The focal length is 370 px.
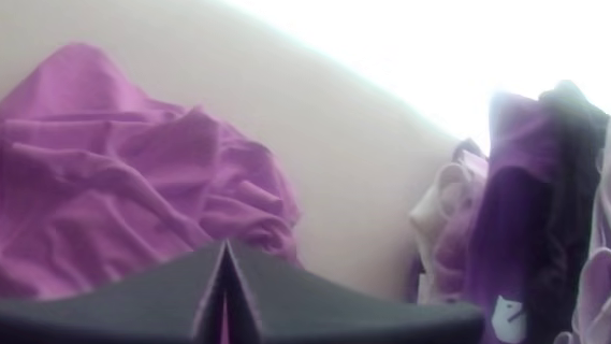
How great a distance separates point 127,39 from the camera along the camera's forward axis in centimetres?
32.4

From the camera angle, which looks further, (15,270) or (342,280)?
(342,280)

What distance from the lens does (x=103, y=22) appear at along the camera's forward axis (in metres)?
0.325

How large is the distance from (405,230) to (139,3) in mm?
369

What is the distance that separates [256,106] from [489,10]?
0.339 meters

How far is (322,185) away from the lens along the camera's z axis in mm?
318

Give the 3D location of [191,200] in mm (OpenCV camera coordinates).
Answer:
(-71, 18, 224)

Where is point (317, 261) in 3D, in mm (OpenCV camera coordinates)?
(11, 69, 282)

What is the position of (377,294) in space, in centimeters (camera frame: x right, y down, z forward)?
(6.1, 9.8, 28.6)

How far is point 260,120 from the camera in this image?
330 mm

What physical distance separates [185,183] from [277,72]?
187 mm

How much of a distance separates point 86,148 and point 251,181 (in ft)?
0.374

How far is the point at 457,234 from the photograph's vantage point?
244 mm

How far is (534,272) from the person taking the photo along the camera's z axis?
19.5 centimetres

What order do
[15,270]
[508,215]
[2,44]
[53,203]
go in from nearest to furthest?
[15,270], [53,203], [508,215], [2,44]

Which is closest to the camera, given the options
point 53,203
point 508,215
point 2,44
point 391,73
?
point 53,203

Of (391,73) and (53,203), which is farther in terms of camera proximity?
(391,73)

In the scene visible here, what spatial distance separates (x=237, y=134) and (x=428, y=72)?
1.062ft

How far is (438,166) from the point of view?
0.386m

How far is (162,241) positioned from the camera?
0.191 m

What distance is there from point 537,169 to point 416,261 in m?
0.141

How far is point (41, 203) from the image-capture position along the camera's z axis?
18.0 centimetres
